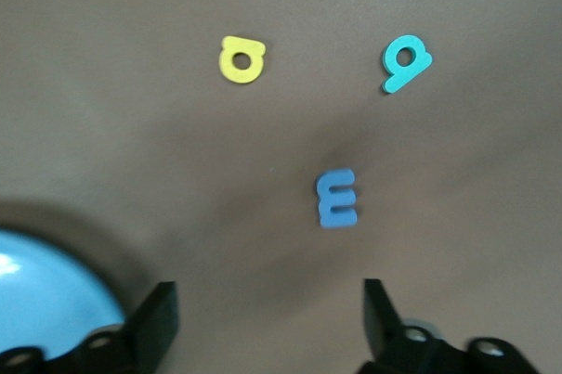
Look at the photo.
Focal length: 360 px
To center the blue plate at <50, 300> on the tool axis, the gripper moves 16 centimeters left and 4 centimeters down.
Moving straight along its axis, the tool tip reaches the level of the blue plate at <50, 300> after 8 centimeters.
